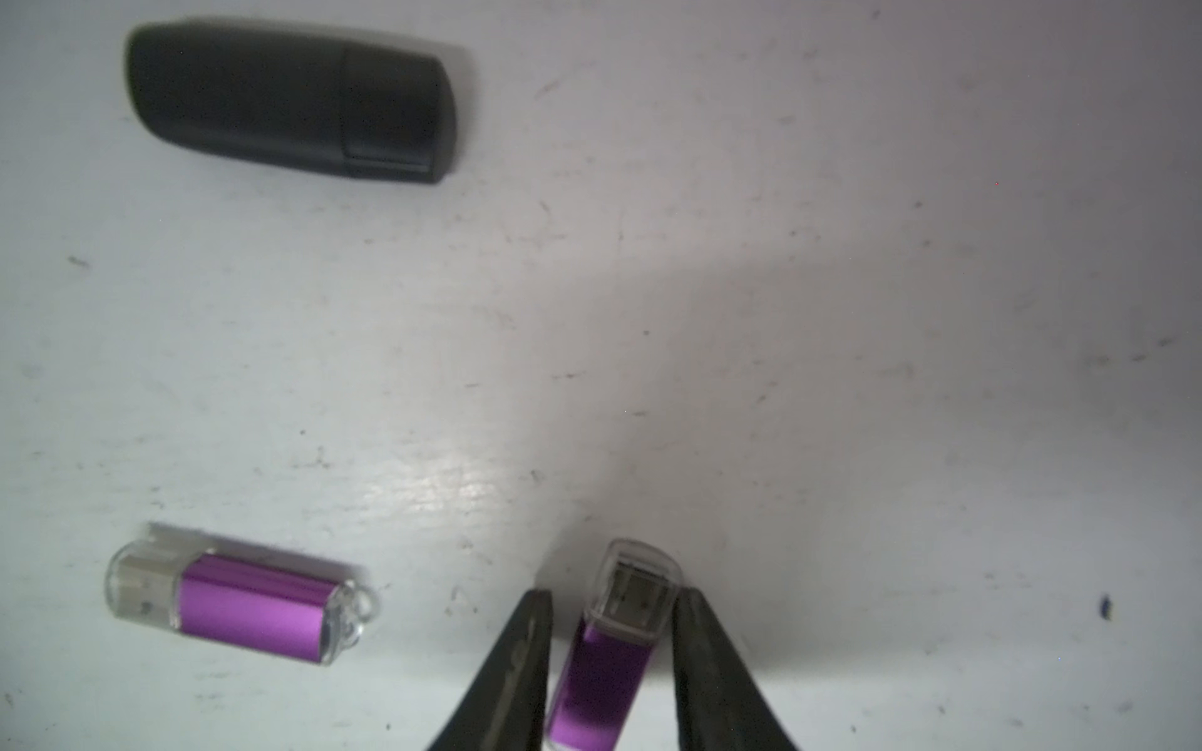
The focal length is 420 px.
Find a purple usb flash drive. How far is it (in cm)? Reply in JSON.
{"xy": [628, 611], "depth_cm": 8.6}
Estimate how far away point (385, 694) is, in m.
0.105
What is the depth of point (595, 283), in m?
0.080
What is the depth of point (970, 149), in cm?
7.5
